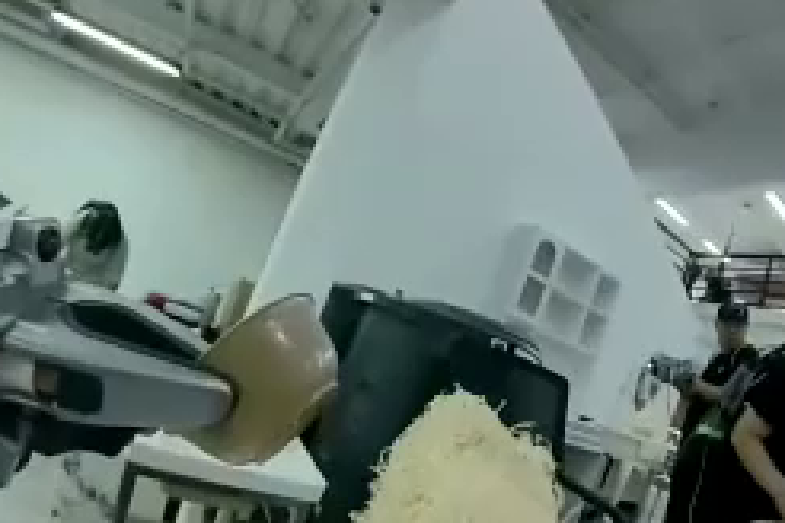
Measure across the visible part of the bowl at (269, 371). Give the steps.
Actual span ≈ 9.0 cm
Edges: (193, 442), (323, 329)
Span in pixels = √((323 − 193)² + (442 − 329)²) = 172 px
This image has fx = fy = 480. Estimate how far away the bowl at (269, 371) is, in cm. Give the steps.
Depth = focal length × actual span ÷ span in pixels = 480 × 9.0 ÷ 172 = 25.1 cm
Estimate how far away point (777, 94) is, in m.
5.68
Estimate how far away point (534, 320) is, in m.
3.29
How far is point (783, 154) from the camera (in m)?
5.91
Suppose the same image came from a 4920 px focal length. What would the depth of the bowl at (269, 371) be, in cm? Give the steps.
Depth = focal length × actual span ÷ span in pixels = 4920 × 9.0 ÷ 172 = 257.4 cm
